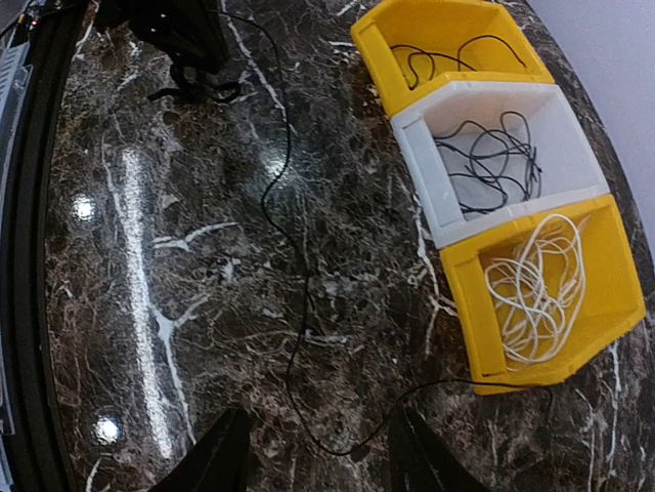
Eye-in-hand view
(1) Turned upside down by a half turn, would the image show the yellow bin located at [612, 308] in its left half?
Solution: Yes.
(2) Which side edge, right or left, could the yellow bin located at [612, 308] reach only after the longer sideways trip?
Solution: Left.
